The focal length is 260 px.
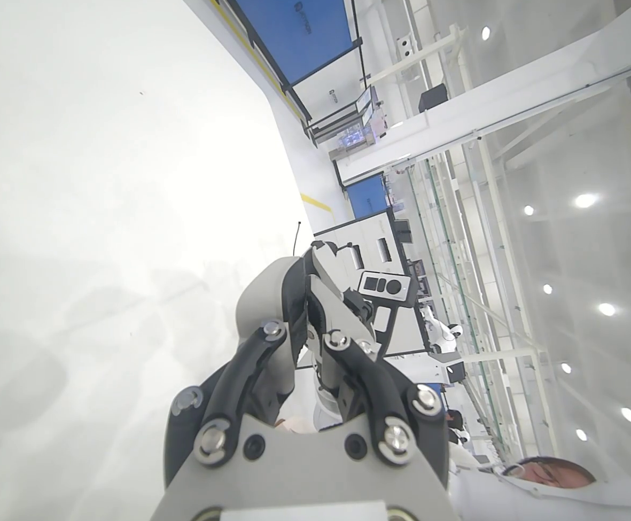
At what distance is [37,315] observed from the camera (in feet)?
0.40

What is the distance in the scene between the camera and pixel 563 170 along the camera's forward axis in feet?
9.73

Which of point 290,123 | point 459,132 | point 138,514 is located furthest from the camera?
point 459,132

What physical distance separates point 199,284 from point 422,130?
13.239 ft

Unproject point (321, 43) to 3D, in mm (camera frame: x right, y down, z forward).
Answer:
(49, -1883, 2200)

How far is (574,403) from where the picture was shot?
10.960ft

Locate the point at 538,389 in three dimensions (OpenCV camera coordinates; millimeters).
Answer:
(3581, 2070, 3809)

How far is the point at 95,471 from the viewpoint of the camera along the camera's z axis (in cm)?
12.0

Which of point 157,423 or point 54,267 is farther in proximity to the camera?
point 157,423

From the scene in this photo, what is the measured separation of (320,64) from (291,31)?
1.632 feet

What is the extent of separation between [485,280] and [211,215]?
5.28m

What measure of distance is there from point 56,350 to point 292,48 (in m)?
2.74

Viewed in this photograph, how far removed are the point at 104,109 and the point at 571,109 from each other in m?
4.19

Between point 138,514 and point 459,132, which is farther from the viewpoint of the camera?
point 459,132

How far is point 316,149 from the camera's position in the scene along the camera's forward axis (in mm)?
3634

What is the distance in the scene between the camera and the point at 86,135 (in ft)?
0.58

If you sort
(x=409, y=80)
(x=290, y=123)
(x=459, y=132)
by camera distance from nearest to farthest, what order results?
(x=290, y=123)
(x=459, y=132)
(x=409, y=80)

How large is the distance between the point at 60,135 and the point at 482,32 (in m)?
5.08

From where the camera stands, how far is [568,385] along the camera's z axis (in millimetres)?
3416

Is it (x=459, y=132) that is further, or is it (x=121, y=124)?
(x=459, y=132)

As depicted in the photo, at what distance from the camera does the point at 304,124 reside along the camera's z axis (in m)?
3.21

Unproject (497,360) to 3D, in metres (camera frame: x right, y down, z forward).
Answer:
(3.207, 1.773, 4.258)

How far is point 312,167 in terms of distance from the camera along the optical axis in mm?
3110
